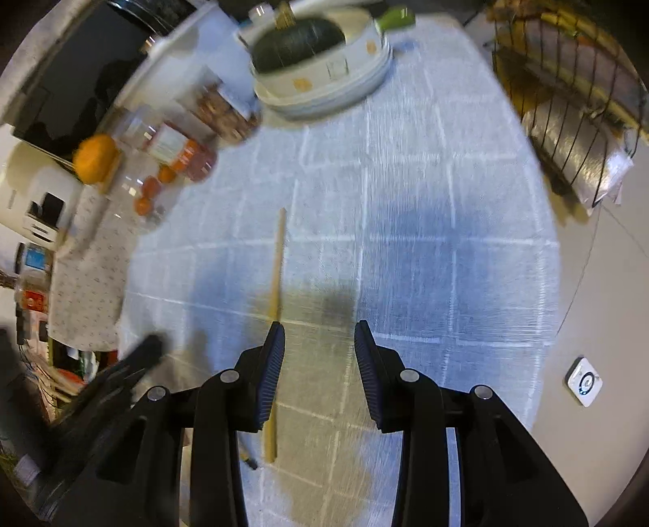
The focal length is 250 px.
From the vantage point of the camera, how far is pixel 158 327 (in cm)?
29.4

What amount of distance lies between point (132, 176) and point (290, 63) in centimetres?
29.2

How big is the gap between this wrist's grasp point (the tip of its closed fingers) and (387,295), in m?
0.067

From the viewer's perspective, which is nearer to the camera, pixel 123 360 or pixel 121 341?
pixel 123 360

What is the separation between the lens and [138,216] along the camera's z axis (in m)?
0.367

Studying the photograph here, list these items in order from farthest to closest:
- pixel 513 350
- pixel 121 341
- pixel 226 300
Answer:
pixel 121 341, pixel 226 300, pixel 513 350

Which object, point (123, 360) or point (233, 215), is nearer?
point (123, 360)

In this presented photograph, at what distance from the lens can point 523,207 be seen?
13.6 cm

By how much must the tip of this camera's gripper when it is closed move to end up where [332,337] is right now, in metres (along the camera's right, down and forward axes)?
(0.008, 0.016, 0.055)

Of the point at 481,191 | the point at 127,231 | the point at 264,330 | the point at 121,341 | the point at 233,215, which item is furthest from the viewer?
the point at 127,231

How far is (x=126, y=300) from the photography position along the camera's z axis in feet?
1.222

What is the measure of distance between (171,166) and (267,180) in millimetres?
151

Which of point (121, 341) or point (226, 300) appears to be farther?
point (121, 341)

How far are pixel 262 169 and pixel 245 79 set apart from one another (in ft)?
0.534

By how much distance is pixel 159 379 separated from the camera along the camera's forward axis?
27.6cm

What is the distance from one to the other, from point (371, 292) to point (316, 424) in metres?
0.114

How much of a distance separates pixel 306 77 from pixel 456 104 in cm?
14.4

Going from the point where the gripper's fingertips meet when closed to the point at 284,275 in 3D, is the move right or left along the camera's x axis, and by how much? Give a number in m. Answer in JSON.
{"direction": "left", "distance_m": 0.032}

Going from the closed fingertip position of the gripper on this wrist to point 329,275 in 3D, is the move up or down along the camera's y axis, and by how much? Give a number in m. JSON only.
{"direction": "up", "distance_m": 0.031}

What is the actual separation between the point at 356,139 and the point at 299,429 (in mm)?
265

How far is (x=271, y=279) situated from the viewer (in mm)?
222

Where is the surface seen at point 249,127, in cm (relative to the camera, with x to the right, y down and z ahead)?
(-9.2, -18.5, 28.0)

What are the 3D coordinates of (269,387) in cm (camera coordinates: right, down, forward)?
(-1.9, 4.4, 8.4)

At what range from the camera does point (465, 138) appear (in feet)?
0.543

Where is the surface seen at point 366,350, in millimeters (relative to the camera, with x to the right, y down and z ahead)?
(19, 33, 97)

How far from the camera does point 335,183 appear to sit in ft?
0.701

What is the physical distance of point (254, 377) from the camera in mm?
79
